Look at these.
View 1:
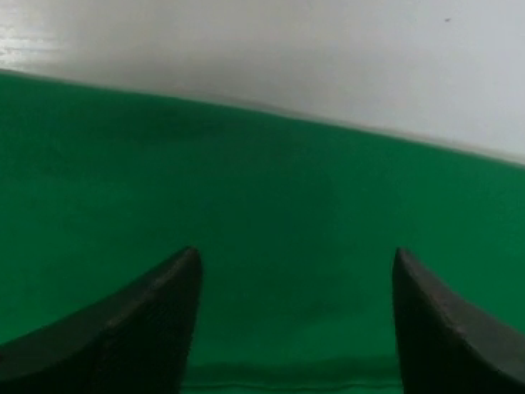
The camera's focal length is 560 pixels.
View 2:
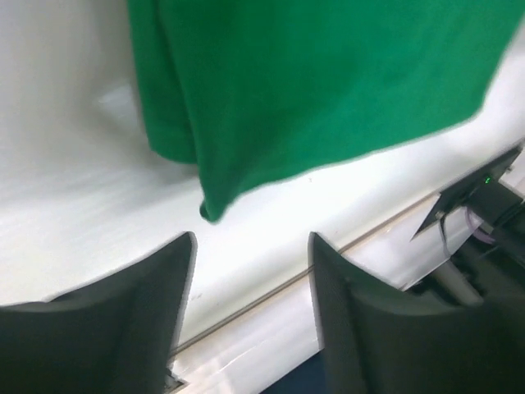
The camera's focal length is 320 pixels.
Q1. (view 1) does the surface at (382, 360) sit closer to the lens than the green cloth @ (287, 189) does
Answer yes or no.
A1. No.

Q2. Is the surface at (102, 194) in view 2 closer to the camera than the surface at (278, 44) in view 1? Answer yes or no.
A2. Yes.

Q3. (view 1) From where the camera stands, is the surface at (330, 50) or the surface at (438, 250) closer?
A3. The surface at (330, 50).

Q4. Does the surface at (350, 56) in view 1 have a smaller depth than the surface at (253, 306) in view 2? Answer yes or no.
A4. Yes.

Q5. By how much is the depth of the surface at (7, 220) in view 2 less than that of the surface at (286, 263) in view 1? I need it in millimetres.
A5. 74mm.

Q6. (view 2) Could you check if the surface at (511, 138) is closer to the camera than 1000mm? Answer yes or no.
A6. Yes.

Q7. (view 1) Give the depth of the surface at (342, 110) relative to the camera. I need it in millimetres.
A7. 201mm.

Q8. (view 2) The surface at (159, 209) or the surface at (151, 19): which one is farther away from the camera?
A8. The surface at (159, 209).

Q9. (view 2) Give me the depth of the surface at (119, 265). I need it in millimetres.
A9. 196mm.

